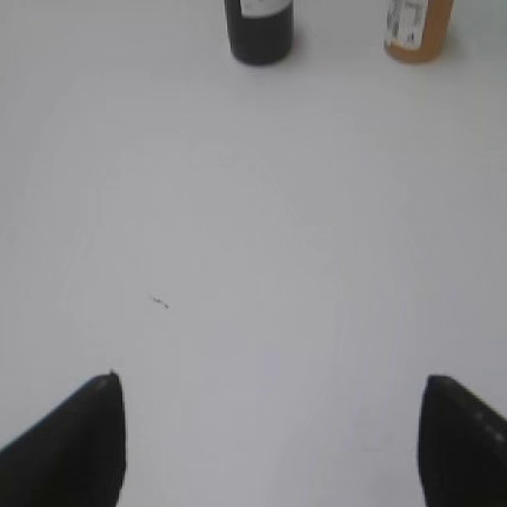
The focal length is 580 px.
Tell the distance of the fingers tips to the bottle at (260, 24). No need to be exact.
About 44 cm from the bottle at (260, 24).
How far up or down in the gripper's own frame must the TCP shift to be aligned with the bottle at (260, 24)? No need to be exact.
Shift 9 cm up.
